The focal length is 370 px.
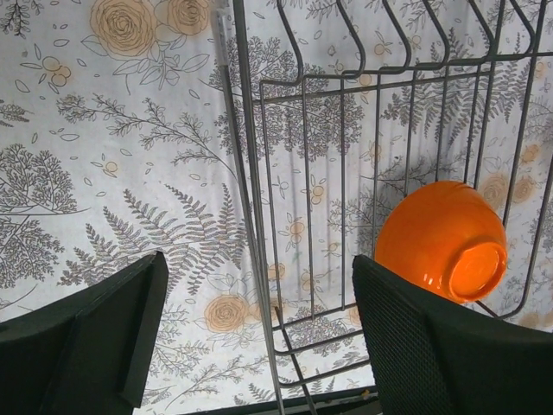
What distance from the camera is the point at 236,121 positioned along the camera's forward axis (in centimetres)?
27.5

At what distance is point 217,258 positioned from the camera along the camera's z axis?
1.008 ft

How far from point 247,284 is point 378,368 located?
0.219 meters

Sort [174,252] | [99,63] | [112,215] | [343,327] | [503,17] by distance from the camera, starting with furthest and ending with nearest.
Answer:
[343,327]
[503,17]
[174,252]
[112,215]
[99,63]

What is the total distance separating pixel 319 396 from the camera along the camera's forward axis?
40.8cm

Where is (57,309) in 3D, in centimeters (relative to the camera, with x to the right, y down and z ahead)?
(-5.3, 2.5, 8.7)

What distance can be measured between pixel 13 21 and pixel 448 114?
1.090 feet

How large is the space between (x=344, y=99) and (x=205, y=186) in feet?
0.423

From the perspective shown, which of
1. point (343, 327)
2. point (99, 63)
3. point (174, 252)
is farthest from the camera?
point (343, 327)

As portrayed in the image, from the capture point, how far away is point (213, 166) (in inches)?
11.04

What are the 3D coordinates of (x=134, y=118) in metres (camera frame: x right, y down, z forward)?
(-0.097, -0.060, 0.250)

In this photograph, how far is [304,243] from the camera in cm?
33.1

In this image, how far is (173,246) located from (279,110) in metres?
0.134

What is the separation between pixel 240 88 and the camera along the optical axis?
267 millimetres

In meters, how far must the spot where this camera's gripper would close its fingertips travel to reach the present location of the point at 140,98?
0.160

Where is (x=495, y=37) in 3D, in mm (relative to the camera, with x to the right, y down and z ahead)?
(187, -145, 323)

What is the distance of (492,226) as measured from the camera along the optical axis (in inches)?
11.40

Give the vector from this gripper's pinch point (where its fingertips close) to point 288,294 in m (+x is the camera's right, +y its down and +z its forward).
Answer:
(0.018, 0.060, 0.196)

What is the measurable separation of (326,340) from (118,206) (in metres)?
0.237

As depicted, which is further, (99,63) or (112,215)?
(112,215)

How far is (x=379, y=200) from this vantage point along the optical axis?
0.342 metres

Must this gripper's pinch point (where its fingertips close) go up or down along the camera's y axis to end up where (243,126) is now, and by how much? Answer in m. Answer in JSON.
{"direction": "up", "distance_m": 0.081}

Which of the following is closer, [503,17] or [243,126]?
[243,126]

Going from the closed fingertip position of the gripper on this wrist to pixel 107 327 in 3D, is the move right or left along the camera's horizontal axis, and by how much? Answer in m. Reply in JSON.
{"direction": "left", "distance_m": 0.035}

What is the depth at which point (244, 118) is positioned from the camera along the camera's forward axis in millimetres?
273

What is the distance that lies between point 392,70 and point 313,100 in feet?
0.233

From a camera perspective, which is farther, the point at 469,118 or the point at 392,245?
the point at 469,118
